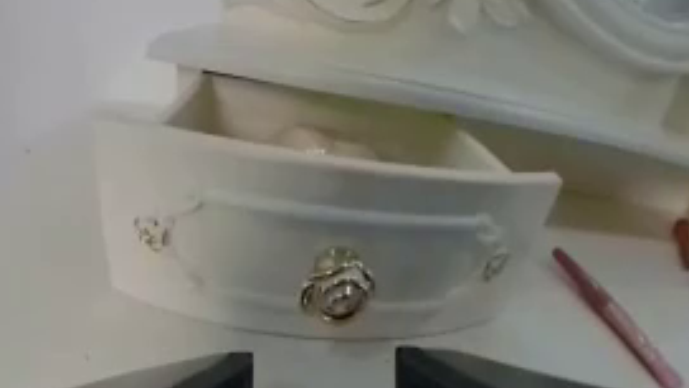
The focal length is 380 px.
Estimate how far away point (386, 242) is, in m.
0.126
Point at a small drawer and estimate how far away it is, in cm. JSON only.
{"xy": [257, 229], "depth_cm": 12.1}
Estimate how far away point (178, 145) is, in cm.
11.2
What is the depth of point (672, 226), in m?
0.321
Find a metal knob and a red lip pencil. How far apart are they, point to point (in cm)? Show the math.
Metal knob: pixel (340, 285), depth ≈ 12.7 cm
Red lip pencil: pixel (611, 315), depth ≈ 17.4 cm
Offset across the image ≈ 15.4 cm
Depth offset = 17.4 - 12.7 = 4.7 cm
Total distance = sqrt(offset across the image^2 + depth offset^2) = sqrt(15.4^2 + 4.7^2) = 16.1 cm
